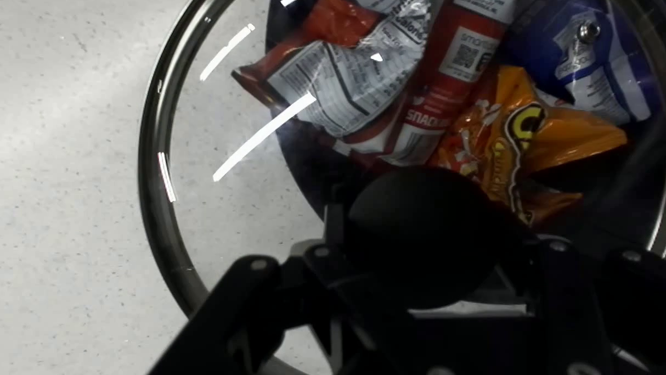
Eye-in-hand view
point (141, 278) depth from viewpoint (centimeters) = 33.9
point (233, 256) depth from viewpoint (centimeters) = 32.5
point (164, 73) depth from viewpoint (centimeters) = 19.9
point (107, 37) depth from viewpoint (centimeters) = 28.7
